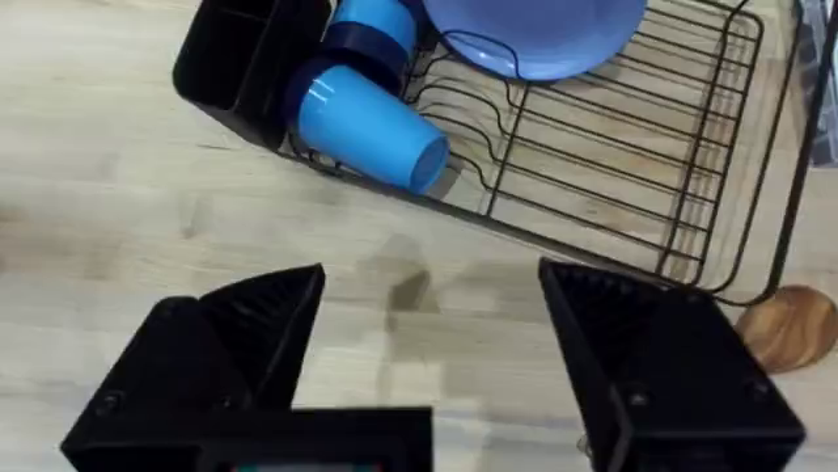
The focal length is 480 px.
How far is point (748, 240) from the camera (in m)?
0.44
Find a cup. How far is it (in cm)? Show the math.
Position in the image: (350, 119)
Edges: (290, 82), (439, 175)
Size in the image = sqrt((439 - 290)**2 + (175 - 82)**2) = 176 px
True size ~ 13.6 cm
Depth = focal length * true size / size in the image = 480 * 13.6 / 176 = 37.1 cm
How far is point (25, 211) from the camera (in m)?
0.46
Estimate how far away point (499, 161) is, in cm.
45.7
